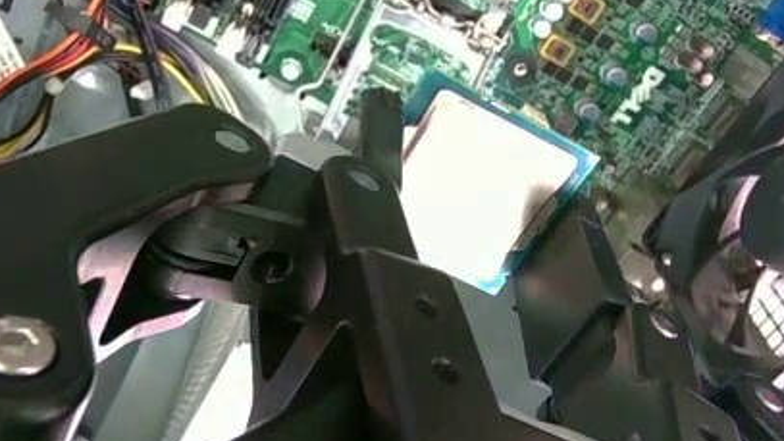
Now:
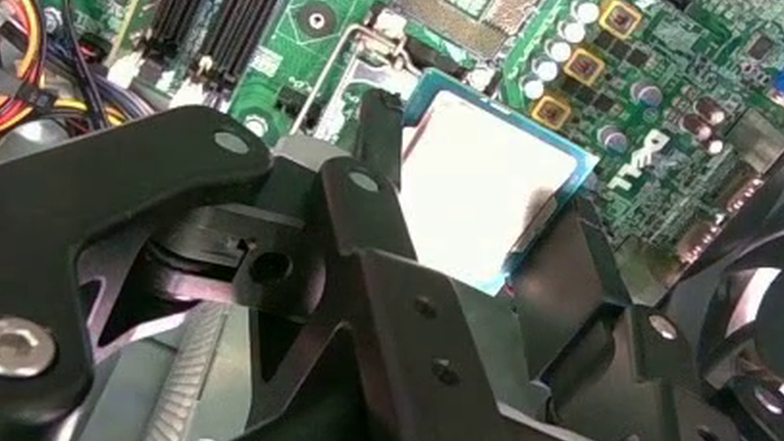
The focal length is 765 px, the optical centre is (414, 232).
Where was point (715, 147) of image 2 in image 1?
[707, 80]
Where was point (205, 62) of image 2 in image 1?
[247, 8]
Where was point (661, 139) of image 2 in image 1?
[658, 75]
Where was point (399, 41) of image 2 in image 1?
out of view
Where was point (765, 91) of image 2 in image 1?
[751, 29]
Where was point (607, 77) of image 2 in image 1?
[608, 18]
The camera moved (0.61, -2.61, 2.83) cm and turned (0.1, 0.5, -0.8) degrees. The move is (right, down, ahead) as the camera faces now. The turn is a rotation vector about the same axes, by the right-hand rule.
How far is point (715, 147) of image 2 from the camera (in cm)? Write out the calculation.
Same point in image 1: (707, 80)
Lens distortion: small
With the camera's turn undone = (707, 80) rotated by (-0.1, -0.5, 0.8) degrees = (701, 86)
Disparity in y = 86 − 147 = -61 px
Pixels from centre = 86 − 232 = -146 px
Depth = (focal length × move down − pixels from centre × move ahead) / disparity = (765 × (-2.61) − (-146) × 2.83) / (-61) = (-1996.65 − (-413.18)) / (-61) = -1583.47 / (-61) = 26.0 cm
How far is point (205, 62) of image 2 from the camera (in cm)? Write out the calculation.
Same point in image 1: (247, 8)
Lens distortion: small
With the camera's turn undone = (247, 8) rotated by (-0.1, -0.5, 0.8) degrees = (243, 7)
Disparity in y = 7 − 62 = -55 px
Pixels from centre = 7 − 232 = -225 px
Depth = (focal length × move down − pixels from centre × move ahead) / disparity = (765 × (-2.61) − (-225) × 2.83) / (-55) = (-1996.65 − (-636.75)) / (-55) = -1359.9 / (-55) = 24.7 cm
